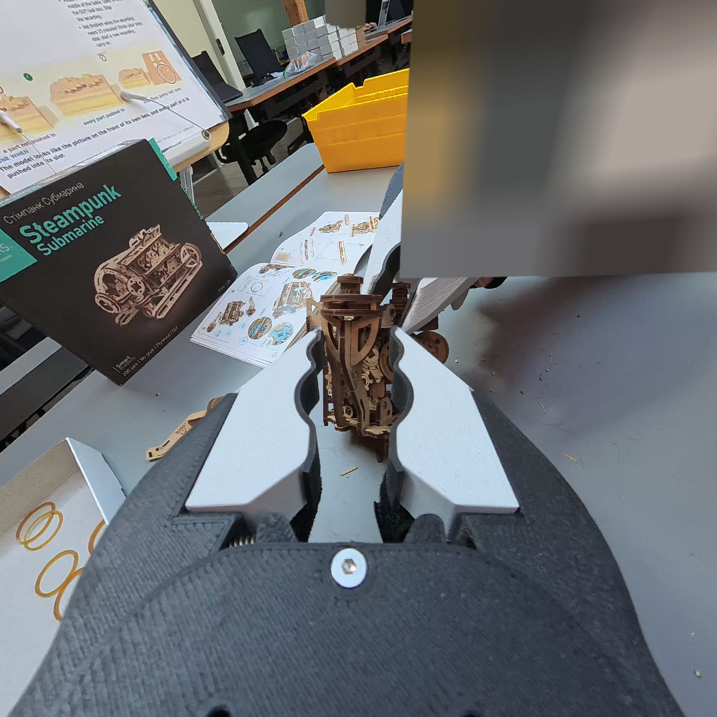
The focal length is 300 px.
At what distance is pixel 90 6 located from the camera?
0.346m

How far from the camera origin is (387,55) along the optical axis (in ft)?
12.068

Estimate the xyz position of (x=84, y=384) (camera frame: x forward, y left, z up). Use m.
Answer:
(0.349, 0.318, -0.031)

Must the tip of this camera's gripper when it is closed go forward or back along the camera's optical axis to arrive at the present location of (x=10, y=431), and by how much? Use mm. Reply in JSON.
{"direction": "forward", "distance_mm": 174}

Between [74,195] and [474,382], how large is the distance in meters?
0.373

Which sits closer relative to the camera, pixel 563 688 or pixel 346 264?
pixel 563 688

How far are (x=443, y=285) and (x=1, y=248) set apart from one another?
334 mm

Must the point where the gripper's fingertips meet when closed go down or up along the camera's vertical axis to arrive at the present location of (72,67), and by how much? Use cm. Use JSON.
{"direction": "up", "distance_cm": 31.1}

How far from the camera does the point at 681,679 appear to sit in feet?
0.397

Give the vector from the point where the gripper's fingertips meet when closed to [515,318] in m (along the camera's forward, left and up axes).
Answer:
(0.108, -0.136, 0.020)

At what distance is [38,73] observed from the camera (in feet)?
1.040

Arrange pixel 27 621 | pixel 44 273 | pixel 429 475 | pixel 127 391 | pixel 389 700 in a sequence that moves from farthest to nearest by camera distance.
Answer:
pixel 127 391 > pixel 44 273 > pixel 27 621 > pixel 429 475 > pixel 389 700

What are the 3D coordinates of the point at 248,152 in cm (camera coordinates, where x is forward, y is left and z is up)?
(241.8, 88.7, 165.2)

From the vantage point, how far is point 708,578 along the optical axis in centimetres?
13.7

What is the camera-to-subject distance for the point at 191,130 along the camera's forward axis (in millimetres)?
419

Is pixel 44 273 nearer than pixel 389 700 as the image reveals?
No

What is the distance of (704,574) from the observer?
13.8 centimetres

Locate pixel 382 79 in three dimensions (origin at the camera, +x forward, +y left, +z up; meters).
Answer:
(0.620, -0.050, 0.575)

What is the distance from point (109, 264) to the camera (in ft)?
0.964

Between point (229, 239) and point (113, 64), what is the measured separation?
0.744 feet

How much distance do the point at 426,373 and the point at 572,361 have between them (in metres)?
0.180

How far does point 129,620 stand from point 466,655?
49 millimetres

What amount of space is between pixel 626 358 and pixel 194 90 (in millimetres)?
608

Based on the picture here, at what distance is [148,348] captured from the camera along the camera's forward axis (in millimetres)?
344

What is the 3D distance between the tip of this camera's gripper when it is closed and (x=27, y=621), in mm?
285

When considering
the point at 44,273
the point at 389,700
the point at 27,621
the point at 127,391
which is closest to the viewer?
the point at 389,700

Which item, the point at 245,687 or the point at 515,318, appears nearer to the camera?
the point at 245,687
